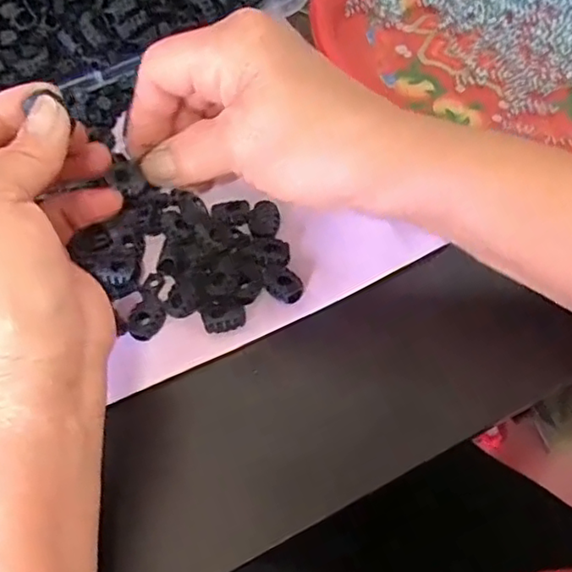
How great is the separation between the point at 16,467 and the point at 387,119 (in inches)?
7.15

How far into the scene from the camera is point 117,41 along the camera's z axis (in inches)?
14.53

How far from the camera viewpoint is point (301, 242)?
0.330 meters

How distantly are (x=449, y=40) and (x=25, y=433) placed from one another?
343 mm

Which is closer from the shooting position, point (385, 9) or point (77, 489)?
point (77, 489)

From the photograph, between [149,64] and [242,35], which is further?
[149,64]

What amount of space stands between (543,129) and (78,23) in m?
0.282

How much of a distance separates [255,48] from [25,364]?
137 millimetres

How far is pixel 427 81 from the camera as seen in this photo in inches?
15.12

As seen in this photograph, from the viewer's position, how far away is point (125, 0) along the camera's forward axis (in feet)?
1.207

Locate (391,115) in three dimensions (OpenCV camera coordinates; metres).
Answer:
(0.040, -0.066, 0.235)

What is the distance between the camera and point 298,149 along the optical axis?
0.766 ft

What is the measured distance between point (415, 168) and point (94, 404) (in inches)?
6.00

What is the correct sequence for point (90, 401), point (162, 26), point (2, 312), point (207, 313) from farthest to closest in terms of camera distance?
point (162, 26)
point (207, 313)
point (90, 401)
point (2, 312)

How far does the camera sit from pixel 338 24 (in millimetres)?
407

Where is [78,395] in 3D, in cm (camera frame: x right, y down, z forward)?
(-7.6, 4.0, 22.4)

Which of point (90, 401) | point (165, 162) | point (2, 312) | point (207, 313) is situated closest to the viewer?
point (2, 312)

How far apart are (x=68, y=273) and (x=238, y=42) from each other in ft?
0.347

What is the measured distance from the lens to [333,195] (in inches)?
9.51

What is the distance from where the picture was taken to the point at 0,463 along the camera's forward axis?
203mm

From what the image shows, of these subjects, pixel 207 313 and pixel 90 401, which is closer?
pixel 90 401

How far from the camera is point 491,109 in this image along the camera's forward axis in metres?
0.371

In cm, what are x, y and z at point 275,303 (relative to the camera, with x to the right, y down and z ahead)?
(-0.5, 0.9, 31.8)
